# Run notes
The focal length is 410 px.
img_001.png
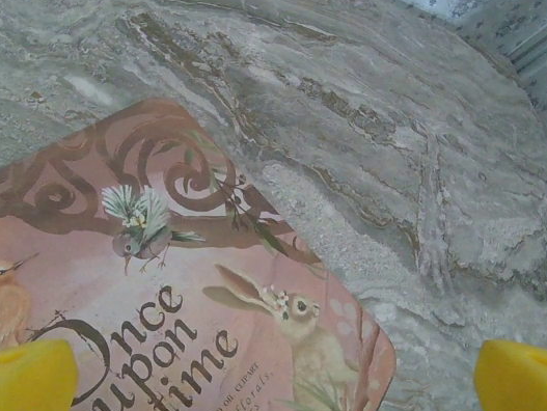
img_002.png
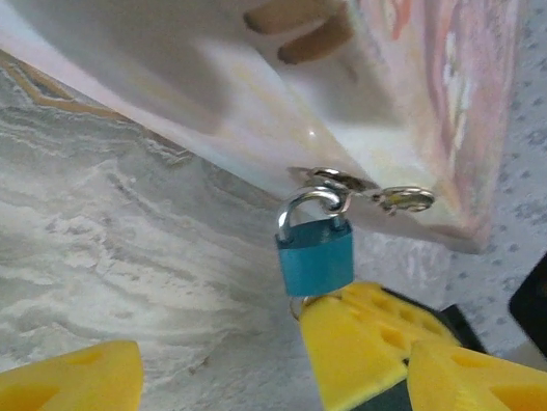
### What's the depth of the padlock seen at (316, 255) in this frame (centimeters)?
About 12.7 centimeters from the camera.

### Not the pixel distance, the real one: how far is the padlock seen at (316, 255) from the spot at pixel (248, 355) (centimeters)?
I'd say 9.3 centimeters.

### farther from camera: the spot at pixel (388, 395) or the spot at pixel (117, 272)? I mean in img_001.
The spot at pixel (388, 395) is the more distant one.

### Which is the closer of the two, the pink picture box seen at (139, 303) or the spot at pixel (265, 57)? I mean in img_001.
I'd say the pink picture box seen at (139, 303).

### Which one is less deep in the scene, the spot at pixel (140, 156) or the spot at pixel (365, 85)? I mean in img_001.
The spot at pixel (140, 156) sits closer.

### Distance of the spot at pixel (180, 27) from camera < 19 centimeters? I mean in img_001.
No

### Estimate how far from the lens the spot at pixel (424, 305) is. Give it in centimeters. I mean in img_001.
Approximately 34.8 centimeters.

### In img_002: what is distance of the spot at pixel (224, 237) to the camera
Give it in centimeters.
I'd estimate 16.8 centimeters.

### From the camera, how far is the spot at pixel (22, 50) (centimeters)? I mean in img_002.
Looks like 8.9 centimeters.

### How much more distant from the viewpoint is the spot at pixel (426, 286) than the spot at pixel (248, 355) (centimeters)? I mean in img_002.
Depth difference is 30.9 centimeters.

